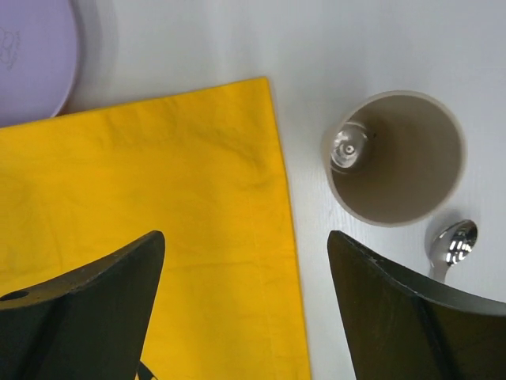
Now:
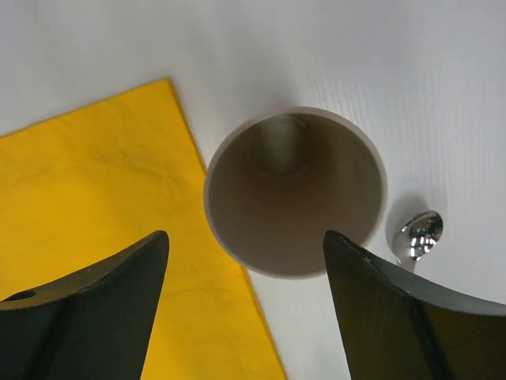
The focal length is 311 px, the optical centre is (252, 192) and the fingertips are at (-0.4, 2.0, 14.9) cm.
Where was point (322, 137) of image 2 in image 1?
[388, 141]
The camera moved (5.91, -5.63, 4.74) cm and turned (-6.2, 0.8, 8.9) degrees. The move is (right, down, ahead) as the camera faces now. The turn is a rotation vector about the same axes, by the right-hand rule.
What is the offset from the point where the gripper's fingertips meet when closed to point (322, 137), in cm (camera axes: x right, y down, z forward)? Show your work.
In image 1: (388, 141)
Lens distortion: small
Corrected for the turn = (388, 141) rotated by (6.2, -0.8, -8.9) degrees = (374, 85)
Disparity in x = 374 - 322 = 52 px
Pixels from centre = 374 - 252 = 122 px
Depth = (focal length * move right - pixels from centre * move ahead) / disparity = (311 * 5.91 - 122 * 4.74) / 52 = (1838.01 - 578.28) / 52 = 1259.73 / 52 = 24.2 cm
Right of the camera = (x - centre x) * depth / focal length = (322 - 252) * 24.2 / 311 = 5.4 cm
Down from the camera = (y - centre y) * depth / focal length = (137 - 192) * 24.2 / 311 = -4.3 cm
Offset = (right, down, depth) - fingertips = (5.4, -4.3, 24.2) - (-0.4, 2.0, 14.9) = (5.8, -6.3, 9.3) cm
If I closed now, would that point be between the fingertips? no
